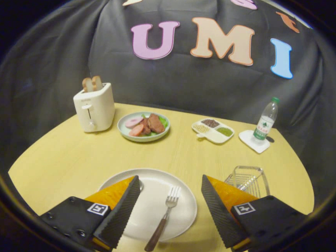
Give me the range from the camera to point (86, 148). (in inches) Number only. 15.0
what depth is point (160, 158) at
(in inches) Number only. 15.2
Tell me the distance between the wooden table at (78, 158) and point (165, 196). (in inches) Number only. 12.1
What is the depth value of the wooden table at (78, 158) (inches)? Number only. 13.0
What's the length of the vector from point (179, 125) to point (180, 113) (inches)? Number only. 6.4
Depth reading at point (84, 56) (inches)? Number only. 25.8
Point (165, 196) vs point (180, 113): is the first one farther from the camera? no
